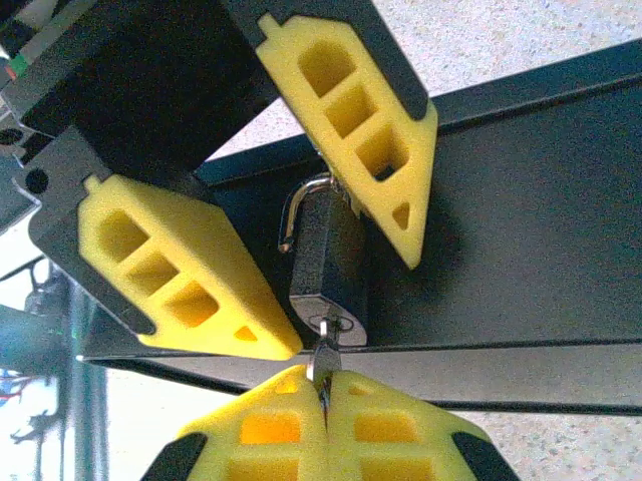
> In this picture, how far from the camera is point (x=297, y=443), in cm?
6.2
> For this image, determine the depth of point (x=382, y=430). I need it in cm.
7.3
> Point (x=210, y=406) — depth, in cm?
32.4
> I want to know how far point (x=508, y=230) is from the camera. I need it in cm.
10.3
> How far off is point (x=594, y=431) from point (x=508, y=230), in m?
0.180
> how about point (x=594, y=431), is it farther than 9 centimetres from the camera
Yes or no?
yes
